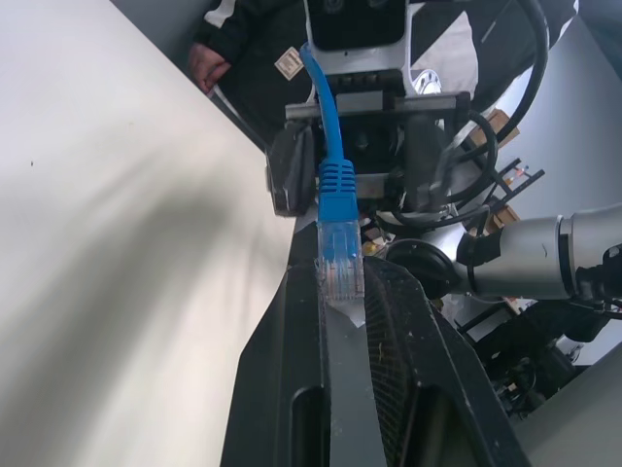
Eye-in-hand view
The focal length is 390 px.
depth check: the surface at [66, 153] vs the surface at [190, 428], which is farther The surface at [66, 153].
depth check: the surface at [129, 136] vs the surface at [111, 249], which is farther The surface at [129, 136].
depth check: the surface at [186, 359] vs the surface at [198, 278], which is farther The surface at [198, 278].
Give the depth of the surface at [64, 268] relative to the camera. In centimetres, please. 20.4 cm.
Tell me how far it is between the surface at [190, 428] and the surface at [64, 268]. In centimetres, please. 10.9 cm.
Say how far the surface at [129, 136] is from the surface at [66, 153]. In centimetres, please. 8.1 cm.
